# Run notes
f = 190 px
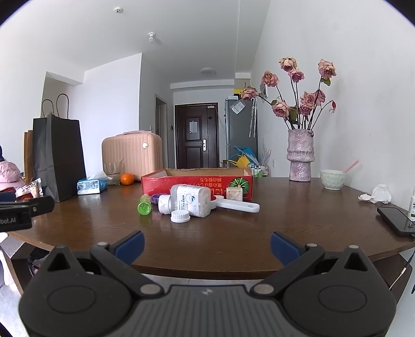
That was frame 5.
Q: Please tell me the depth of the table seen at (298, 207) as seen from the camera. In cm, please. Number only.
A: 46.1
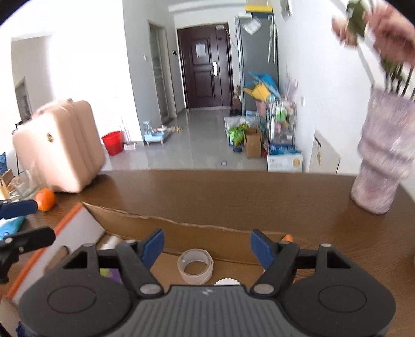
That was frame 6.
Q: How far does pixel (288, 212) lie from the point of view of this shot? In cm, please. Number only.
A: 32.7
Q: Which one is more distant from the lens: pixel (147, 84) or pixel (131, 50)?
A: pixel (147, 84)
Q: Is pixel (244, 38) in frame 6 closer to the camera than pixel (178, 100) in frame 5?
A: yes
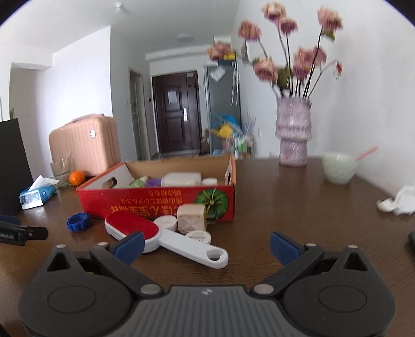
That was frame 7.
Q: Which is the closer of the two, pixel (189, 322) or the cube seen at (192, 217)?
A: pixel (189, 322)
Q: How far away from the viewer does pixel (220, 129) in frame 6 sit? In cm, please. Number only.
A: 307.8
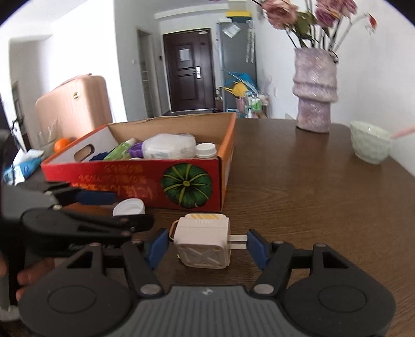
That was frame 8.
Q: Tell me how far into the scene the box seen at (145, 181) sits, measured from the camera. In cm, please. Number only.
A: 21.9
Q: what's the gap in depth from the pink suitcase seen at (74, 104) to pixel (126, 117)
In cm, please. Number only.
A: 215.3
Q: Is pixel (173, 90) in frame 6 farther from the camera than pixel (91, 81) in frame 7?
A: yes
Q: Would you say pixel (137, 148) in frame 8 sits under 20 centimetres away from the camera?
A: no
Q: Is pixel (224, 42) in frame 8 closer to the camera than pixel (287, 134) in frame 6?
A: no
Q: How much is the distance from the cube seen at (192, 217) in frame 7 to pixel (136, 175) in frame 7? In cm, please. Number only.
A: 34.3
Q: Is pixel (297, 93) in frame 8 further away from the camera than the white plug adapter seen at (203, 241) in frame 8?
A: yes
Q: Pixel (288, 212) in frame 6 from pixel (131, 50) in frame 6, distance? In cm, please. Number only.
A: 289.7
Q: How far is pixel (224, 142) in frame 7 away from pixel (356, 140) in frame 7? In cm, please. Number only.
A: 242.5
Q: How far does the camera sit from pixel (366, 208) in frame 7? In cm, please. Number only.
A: 31.4
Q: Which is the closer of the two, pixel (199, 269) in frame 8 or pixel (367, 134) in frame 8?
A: pixel (199, 269) in frame 8
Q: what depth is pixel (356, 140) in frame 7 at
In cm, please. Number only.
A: 49.6
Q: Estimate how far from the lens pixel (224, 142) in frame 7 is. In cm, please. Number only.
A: 285.3
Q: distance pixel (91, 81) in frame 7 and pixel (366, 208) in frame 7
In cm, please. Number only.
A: 342.9
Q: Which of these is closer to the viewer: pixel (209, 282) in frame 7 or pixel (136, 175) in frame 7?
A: pixel (209, 282) in frame 7
